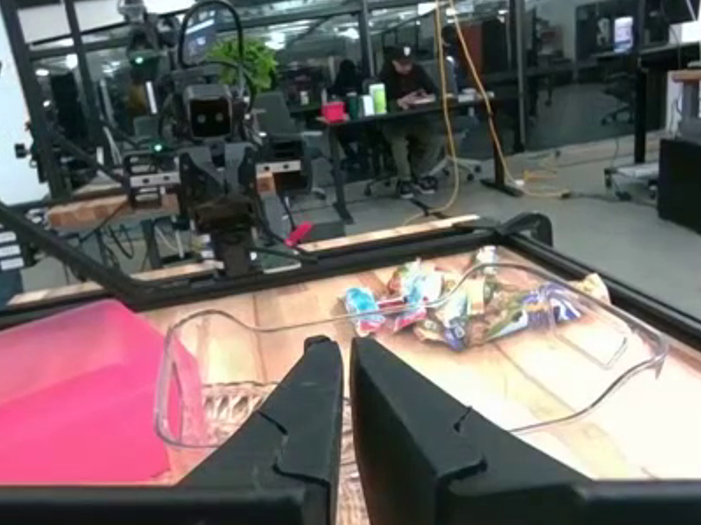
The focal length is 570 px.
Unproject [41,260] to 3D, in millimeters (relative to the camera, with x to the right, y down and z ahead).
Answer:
(-1001, -6, 1768)

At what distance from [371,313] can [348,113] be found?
4.088 m

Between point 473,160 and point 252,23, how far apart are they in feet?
7.103

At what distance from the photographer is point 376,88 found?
445.1 cm

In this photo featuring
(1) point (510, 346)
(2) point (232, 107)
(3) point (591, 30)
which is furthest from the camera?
(3) point (591, 30)

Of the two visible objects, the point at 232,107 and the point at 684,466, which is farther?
the point at 232,107

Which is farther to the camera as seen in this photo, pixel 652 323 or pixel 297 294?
pixel 297 294

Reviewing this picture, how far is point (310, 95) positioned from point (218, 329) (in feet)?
13.639

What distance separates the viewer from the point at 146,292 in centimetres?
72.5

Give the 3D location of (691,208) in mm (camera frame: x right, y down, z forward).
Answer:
(1909, -306, 3389)

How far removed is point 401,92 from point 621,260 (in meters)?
2.275

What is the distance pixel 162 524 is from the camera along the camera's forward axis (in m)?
0.033

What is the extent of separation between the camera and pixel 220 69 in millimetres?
624

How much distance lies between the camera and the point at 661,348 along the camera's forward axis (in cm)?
49.1

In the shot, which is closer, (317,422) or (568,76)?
(317,422)

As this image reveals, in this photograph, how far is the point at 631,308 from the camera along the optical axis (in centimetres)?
56.3

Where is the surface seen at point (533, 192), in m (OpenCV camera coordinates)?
(1.442, -0.560, 4.711)

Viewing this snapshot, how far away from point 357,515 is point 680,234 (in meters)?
3.602

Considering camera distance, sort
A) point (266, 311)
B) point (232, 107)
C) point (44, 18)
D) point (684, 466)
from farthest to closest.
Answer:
point (44, 18) > point (266, 311) > point (232, 107) > point (684, 466)

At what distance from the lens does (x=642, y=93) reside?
4070 mm

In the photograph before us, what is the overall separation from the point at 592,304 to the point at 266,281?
15.29 inches

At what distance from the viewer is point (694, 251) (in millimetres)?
3133

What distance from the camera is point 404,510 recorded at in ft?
0.245
